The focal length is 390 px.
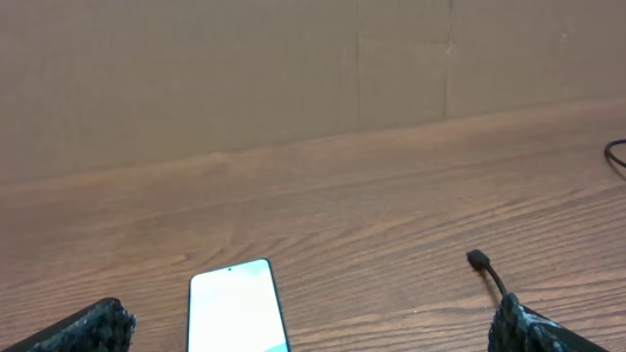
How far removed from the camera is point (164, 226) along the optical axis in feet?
1.480

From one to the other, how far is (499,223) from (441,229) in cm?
6.0

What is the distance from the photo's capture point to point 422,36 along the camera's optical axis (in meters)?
0.590

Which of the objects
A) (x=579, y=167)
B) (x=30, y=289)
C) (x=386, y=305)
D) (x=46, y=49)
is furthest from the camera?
(x=46, y=49)

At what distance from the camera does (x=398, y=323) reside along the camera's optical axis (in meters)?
0.297

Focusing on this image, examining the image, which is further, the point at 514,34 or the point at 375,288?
the point at 514,34

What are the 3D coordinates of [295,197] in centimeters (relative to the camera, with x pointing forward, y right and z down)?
(47.5, -2.1, 2.7)

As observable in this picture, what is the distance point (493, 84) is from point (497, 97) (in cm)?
2.6

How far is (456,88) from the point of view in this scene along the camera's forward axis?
0.633 metres

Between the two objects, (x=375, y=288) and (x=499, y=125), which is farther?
(x=499, y=125)

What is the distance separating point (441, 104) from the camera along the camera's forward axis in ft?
2.106

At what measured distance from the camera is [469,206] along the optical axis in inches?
16.62

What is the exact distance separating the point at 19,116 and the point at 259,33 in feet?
1.224

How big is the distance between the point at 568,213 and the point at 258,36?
0.452 metres

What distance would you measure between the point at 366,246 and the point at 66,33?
0.492 metres

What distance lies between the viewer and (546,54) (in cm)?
62.8

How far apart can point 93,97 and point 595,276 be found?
0.645m

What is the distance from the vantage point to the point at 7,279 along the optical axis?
0.393 m

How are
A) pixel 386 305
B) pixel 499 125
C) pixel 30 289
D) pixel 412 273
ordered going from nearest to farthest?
pixel 386 305, pixel 412 273, pixel 30 289, pixel 499 125

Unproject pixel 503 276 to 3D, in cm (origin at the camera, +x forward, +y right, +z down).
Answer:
(32.6, 16.4, 8.7)

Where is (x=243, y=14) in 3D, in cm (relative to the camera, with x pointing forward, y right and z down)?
(54.4, -9.7, -22.7)

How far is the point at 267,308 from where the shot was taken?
0.310 metres

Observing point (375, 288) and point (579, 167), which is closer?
point (375, 288)
